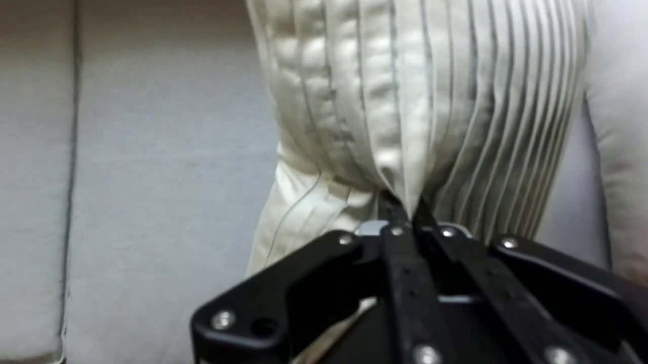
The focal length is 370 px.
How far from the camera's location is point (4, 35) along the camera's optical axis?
594mm

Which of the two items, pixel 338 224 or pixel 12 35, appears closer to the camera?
pixel 338 224

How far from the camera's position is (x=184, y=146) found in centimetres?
56.1

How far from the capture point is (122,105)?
0.572 meters

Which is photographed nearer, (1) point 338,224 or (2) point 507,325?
(2) point 507,325

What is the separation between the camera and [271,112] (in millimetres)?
554

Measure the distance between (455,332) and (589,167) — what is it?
0.514 m

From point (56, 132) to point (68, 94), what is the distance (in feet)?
0.208

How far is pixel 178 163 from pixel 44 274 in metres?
0.288

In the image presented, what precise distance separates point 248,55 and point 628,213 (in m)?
0.527

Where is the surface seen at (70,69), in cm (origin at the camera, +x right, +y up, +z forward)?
(-40.2, 17.7, 58.2)

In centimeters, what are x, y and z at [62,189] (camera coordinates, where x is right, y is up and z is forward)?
(-42.5, -1.2, 59.7)

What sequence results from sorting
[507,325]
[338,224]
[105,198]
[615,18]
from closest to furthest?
[507,325] → [338,224] → [615,18] → [105,198]

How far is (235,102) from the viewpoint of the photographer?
1.833 feet

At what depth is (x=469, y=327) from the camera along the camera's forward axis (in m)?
0.087

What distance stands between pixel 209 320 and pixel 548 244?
519 millimetres

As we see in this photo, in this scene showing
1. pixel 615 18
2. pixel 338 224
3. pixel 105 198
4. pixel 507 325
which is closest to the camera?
pixel 507 325

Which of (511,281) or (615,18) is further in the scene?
(615,18)

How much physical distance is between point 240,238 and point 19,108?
0.419 meters

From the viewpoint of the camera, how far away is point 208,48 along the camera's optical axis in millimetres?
567

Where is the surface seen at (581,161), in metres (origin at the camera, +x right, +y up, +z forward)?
(0.337, 0.028, 0.492)

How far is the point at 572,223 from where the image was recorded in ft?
1.606

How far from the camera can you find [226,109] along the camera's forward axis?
559 millimetres
